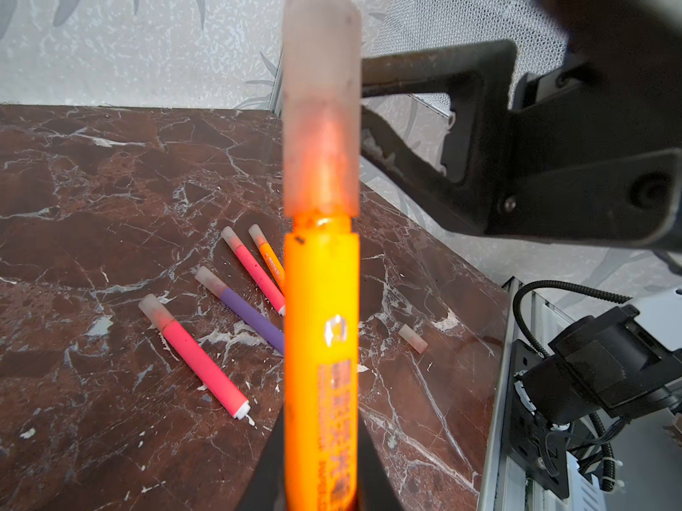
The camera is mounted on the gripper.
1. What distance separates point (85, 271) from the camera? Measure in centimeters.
25.4 cm
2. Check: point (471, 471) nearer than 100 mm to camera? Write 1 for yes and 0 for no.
0
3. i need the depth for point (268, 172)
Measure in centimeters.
52.5 cm
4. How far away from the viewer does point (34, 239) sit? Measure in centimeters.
25.3 cm
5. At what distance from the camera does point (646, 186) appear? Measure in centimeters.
7.4 cm
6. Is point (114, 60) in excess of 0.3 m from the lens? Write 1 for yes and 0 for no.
1
